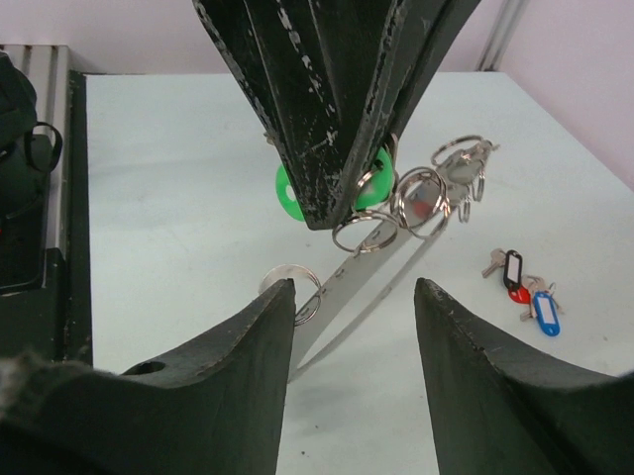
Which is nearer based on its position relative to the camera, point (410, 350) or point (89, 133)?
point (410, 350)

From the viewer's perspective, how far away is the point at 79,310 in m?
0.363

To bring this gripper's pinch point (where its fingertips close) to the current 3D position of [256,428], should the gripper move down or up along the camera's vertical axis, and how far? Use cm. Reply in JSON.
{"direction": "down", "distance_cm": 2.3}

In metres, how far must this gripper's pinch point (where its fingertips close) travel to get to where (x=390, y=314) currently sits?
0.257

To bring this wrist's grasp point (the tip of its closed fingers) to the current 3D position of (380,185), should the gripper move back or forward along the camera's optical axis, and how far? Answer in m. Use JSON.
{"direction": "back", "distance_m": 0.024}

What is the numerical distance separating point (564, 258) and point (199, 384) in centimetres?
51.7

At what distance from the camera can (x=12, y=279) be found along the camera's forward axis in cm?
36.2

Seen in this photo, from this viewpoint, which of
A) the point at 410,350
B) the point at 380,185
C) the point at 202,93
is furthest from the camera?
the point at 202,93

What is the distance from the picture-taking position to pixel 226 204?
45.9 cm

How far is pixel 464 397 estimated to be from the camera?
8.0cm

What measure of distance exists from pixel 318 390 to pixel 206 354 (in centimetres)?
27.5

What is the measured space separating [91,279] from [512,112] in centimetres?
65.5

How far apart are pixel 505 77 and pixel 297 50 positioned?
79.7 centimetres

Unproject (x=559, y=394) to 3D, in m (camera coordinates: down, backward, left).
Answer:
(0.016, -0.042, -0.025)

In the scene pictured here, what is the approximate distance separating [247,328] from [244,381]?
1.8 centimetres

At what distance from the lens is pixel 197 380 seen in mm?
63

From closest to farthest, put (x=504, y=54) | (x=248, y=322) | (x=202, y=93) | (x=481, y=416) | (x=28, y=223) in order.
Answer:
(x=481, y=416) → (x=248, y=322) → (x=28, y=223) → (x=202, y=93) → (x=504, y=54)

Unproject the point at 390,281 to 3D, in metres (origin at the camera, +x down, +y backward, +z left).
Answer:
(0.043, -0.416, -0.073)

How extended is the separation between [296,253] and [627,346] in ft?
1.145

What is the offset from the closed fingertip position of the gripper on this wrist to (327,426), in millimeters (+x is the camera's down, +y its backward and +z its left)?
(125, -173, 5)

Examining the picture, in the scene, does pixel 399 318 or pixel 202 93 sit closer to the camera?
pixel 399 318

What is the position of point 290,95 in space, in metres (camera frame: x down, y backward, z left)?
(-0.039, -0.118, 0.007)

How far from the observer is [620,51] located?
58.5 centimetres

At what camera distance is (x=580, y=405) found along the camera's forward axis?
0.139ft

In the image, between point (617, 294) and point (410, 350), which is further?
point (617, 294)

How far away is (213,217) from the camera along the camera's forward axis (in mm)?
446

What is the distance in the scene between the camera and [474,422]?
74mm
